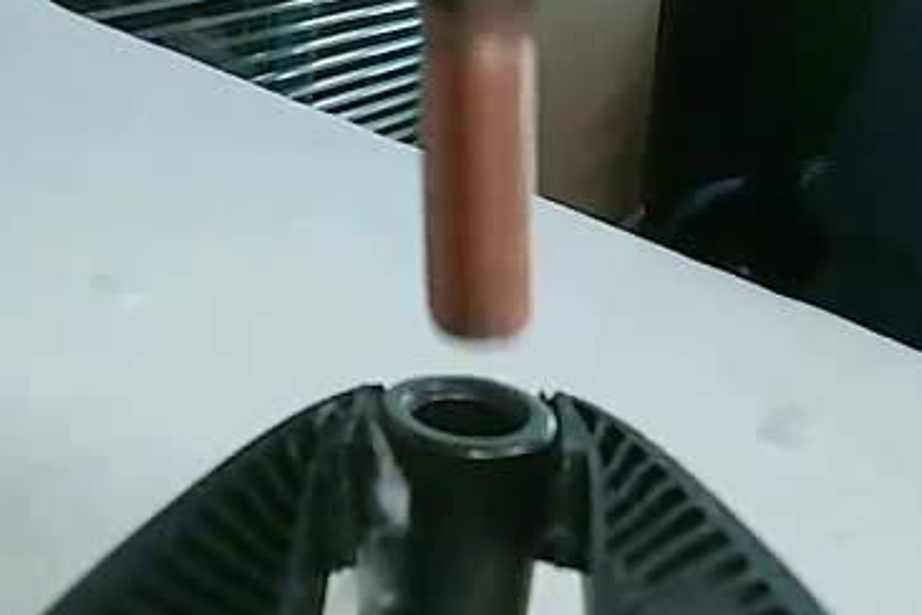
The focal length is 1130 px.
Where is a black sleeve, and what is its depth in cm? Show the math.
Pixel: (454, 578)
Endpoints: (356, 555), (532, 569)
Apparent size = sqrt((532 - 356)^2 + (569 - 555)^2) = 177 px
Actual size: about 1.9 cm
Distance = focal length * actual size / apparent size = 1130 * 1.9 / 177 = 12.1 cm
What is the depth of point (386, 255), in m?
0.468
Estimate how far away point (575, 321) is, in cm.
44.1
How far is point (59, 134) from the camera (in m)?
0.530
